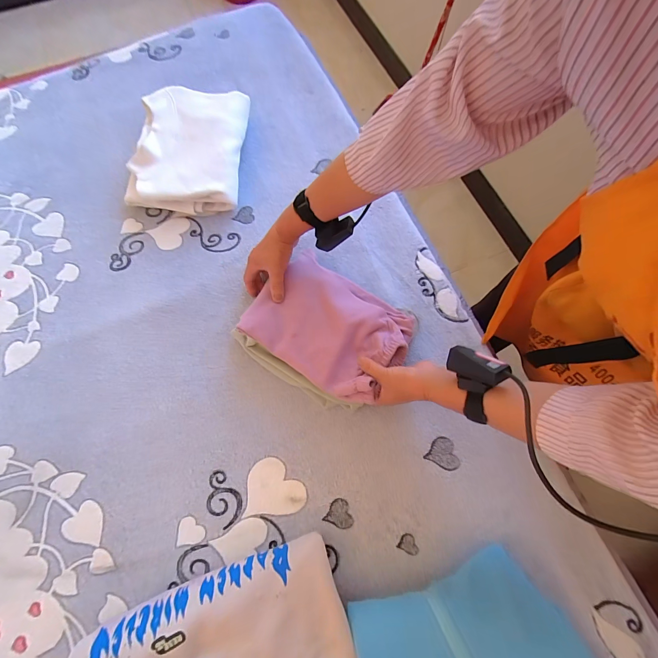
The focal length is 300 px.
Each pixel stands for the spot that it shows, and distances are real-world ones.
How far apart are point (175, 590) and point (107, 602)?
11.7 centimetres

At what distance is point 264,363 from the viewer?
1.819ft

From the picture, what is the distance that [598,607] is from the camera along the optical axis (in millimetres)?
451

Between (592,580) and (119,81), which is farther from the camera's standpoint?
(119,81)

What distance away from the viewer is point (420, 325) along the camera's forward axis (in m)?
0.580

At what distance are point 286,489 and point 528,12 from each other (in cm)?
59.8

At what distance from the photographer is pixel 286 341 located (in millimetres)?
513

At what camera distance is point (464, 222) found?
48.20 inches

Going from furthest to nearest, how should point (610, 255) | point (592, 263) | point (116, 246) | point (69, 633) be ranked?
point (116, 246), point (69, 633), point (592, 263), point (610, 255)

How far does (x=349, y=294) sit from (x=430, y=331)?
0.169 meters

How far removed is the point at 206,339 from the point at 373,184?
402mm

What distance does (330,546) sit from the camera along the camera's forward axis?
1.590 feet

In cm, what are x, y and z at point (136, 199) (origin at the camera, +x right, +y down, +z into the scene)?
(-39.8, -26.8, 62.9)

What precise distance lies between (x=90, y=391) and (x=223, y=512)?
1.065 ft

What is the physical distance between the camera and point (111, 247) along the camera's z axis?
0.633 meters

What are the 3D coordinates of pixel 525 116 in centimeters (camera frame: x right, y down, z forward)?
(16.5, -17.8, 25.5)

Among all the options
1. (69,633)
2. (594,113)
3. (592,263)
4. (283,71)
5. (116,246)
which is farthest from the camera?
(283,71)

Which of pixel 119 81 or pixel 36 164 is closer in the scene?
pixel 36 164

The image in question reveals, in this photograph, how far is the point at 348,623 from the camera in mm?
415

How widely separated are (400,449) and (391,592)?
0.205 meters

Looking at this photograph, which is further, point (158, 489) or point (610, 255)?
point (158, 489)

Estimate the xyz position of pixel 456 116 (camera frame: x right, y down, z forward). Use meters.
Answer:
(0.109, -0.181, 0.259)

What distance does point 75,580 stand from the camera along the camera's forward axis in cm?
46.7
